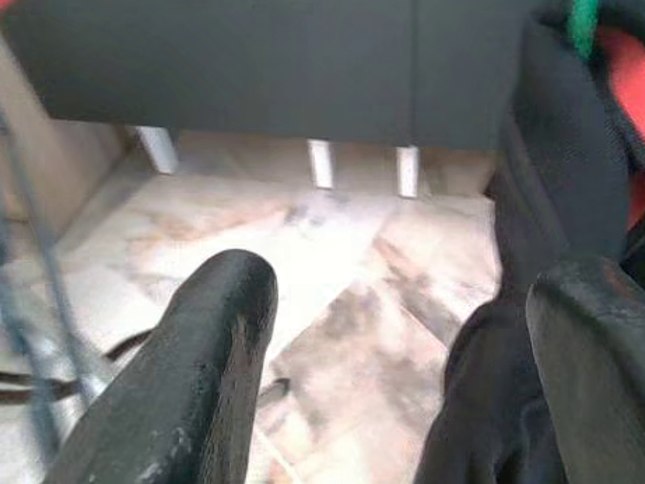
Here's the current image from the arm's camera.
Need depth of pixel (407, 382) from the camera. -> The camera is 0.92 m from pixel (407, 382).
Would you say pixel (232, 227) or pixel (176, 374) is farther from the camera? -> It would be pixel (232, 227).
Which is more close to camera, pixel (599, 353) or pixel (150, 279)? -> That's pixel (599, 353).
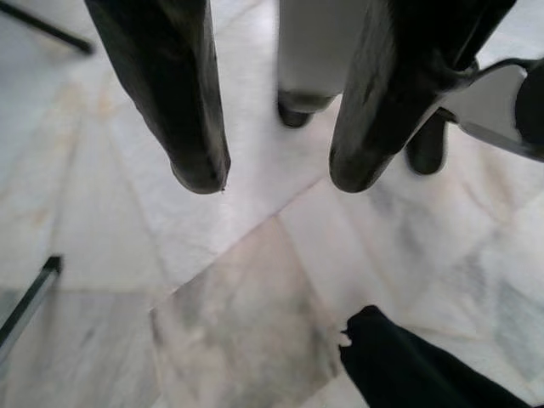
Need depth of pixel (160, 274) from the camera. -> The camera is 0.60 m from pixel (160, 274).
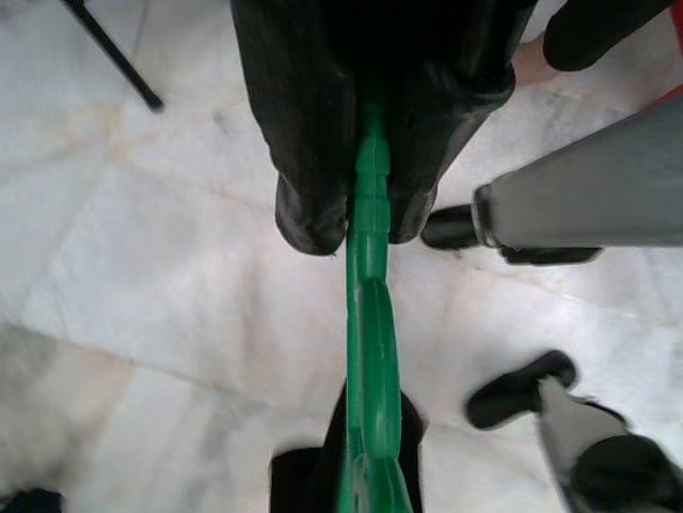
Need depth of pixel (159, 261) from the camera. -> The camera is 0.72 m from pixel (159, 261).
